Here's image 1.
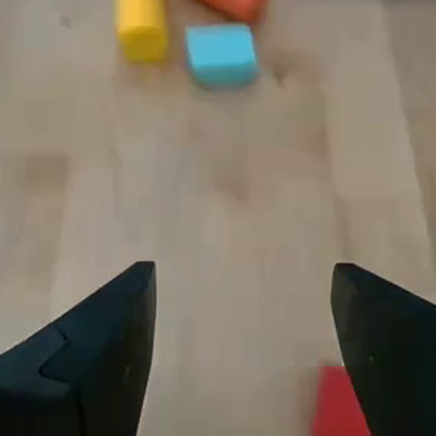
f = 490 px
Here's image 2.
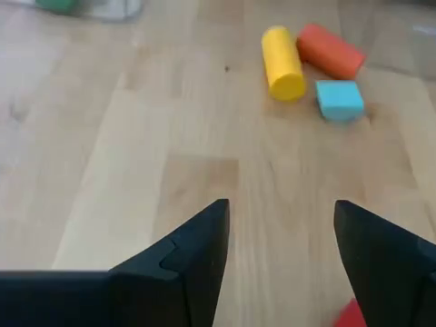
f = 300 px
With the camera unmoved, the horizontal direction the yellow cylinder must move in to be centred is left.
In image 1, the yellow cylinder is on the left.
